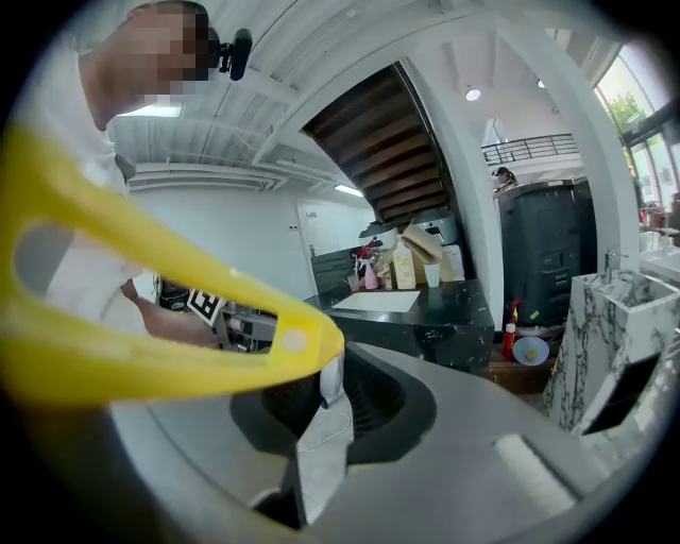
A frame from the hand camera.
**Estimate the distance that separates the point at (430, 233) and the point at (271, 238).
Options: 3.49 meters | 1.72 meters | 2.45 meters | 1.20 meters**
2.45 meters

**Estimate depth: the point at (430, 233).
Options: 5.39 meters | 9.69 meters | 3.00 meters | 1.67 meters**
1.67 meters

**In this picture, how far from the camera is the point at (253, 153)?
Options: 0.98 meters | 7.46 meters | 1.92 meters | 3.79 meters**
1.92 meters

